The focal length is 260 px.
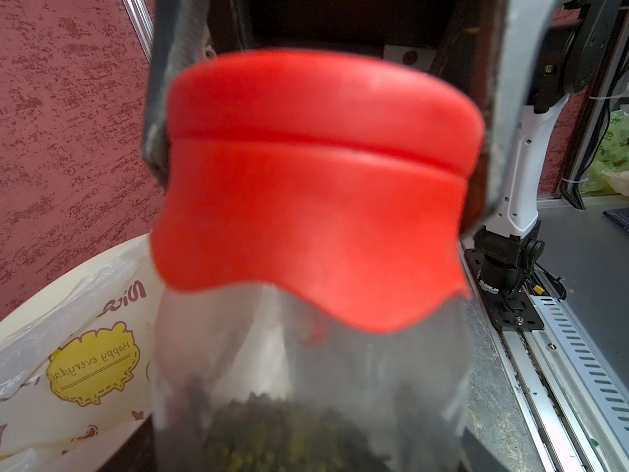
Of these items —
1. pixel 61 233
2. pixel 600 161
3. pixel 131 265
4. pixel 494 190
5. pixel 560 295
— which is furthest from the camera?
pixel 600 161

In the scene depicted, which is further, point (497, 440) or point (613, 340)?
point (613, 340)

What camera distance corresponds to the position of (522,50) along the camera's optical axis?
0.180ft

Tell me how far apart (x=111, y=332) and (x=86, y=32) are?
0.601 m

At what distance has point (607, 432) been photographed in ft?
1.172

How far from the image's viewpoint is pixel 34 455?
17.3 cm

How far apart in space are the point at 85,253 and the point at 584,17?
778mm

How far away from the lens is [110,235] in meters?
0.551

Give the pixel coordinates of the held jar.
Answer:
(290, 367)

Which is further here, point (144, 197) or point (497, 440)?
point (144, 197)

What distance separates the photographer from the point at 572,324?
471 mm

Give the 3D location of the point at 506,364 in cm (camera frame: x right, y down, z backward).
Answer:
(29.9, 18.8, -43.7)

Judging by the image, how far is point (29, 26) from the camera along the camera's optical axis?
422mm

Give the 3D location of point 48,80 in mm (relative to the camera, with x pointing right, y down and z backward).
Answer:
(-482, -263, -447)

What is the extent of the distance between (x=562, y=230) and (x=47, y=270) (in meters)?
1.058

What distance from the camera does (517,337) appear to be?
1.527ft

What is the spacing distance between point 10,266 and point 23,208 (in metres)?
0.090

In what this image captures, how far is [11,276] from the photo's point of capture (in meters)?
0.389
